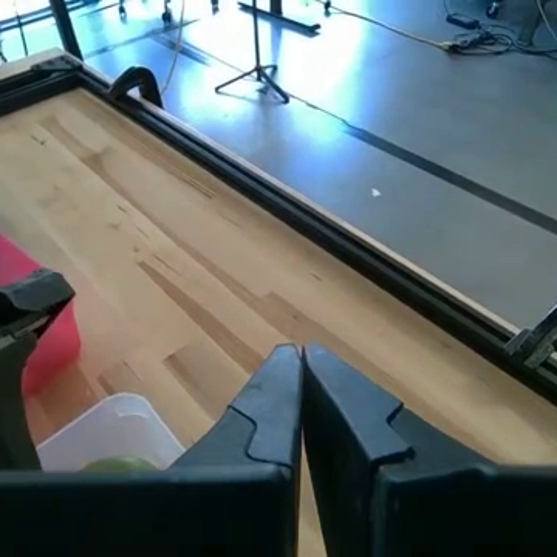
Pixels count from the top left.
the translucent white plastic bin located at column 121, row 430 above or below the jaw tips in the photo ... below
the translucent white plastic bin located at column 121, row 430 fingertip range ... 8.9 inches
